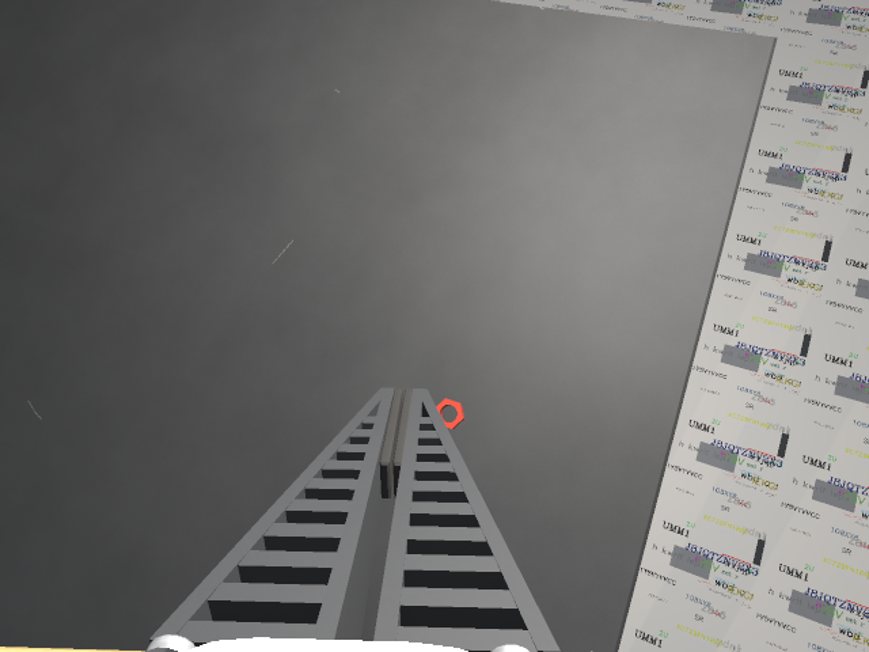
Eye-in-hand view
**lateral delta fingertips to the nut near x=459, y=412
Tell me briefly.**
Around 1.7 centimeters to the right.

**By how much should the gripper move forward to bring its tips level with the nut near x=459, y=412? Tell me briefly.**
Something like 9.2 centimeters.

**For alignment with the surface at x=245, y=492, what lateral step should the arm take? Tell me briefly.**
9.2 centimeters to the left or so.

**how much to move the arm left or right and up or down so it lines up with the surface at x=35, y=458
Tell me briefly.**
22.3 centimeters to the left and 11.0 centimeters down, roughly.

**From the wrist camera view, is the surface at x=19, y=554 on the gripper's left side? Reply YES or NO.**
YES.

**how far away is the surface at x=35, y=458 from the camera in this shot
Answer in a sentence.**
The surface at x=35, y=458 sits about 27.3 centimeters away.

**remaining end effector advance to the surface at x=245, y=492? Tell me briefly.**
Roughly 8.9 centimeters.

